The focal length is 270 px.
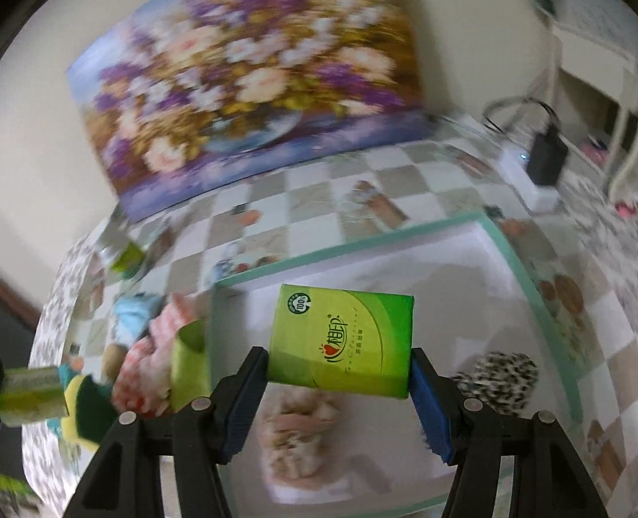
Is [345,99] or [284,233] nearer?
[284,233]

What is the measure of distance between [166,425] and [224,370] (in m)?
0.177

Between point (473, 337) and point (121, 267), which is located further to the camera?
point (121, 267)

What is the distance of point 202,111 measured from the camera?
35.5 cm

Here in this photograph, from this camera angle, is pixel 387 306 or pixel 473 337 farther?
pixel 473 337

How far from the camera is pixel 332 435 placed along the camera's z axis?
17.8cm

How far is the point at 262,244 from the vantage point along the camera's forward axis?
32.4 cm

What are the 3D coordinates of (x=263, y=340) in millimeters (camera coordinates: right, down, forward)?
(-54, 77, 244)

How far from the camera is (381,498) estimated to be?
137mm

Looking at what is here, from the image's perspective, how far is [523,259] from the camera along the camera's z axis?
0.231 m

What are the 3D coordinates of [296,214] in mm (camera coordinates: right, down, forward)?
(-29, -58, 341)

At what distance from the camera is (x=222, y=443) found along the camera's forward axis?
2.29 inches

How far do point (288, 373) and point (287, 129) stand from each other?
38.4 cm

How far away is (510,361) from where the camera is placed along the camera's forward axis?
14.4 centimetres

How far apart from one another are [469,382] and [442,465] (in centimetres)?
7.3

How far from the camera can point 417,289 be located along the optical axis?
0.786 feet

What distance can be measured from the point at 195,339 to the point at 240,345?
1.82 inches

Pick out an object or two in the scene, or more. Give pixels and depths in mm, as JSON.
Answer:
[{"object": "pink soft toy", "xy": [298, 435], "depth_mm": 162}, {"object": "black plug", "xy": [542, 160], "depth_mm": 226}, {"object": "green tissue pack", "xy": [341, 339], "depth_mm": 107}, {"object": "leopard-print scrunchie", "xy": [498, 385], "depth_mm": 135}, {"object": "white tray", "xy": [508, 252], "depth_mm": 213}]
